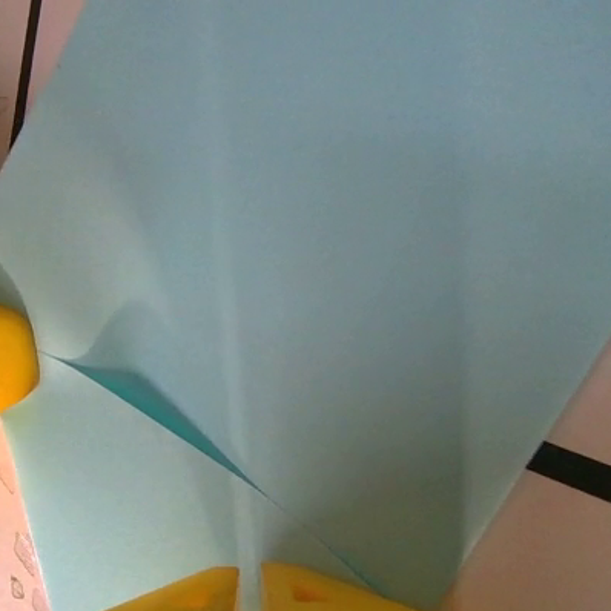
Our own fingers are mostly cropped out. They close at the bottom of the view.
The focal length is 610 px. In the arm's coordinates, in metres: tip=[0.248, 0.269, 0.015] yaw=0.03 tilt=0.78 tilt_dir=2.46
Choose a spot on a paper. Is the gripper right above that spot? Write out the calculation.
Paper: at (361, 229)
Where the gripper would land: (265, 589)
Error right in the picture ≈ 0.019 m
Error up in the picture ≈ 0.053 m
Picture right, in the arm's axes = (cos(yaw), sin(yaw)) = (cos(0.03), sin(0.03)) = (1.000, 0.030)
Picture up, in the arm's axes = (-sin(yaw), cos(yaw)) = (-0.030, 1.000)
Move = error right · picture right + error up · picture up = 0.019 · (1.000, 0.030) + 0.053 · (-0.030, 1.000) = (0.017, 0.054) m
Target = tip + move = (0.248, 0.269) + (0.017, 0.054) = (0.265, 0.323) m
Length of the move = √(0.017² + 0.054²) = 0.057 m
Lined up (within 0.02 m)? 0.057 ≥ 0.02, so no
